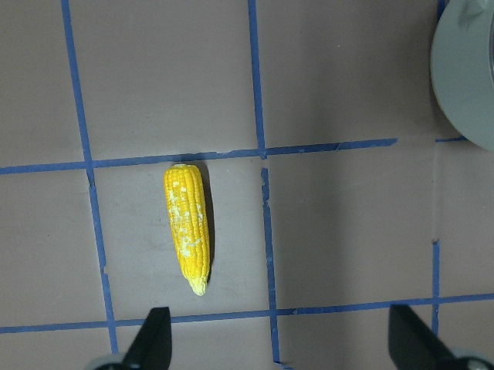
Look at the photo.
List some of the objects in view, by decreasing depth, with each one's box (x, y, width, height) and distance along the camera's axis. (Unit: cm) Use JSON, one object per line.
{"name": "yellow corn cob", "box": [164, 164, 46, 132], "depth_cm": 44.5}
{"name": "light green round object", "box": [431, 0, 63, 151], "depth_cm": 41.4}

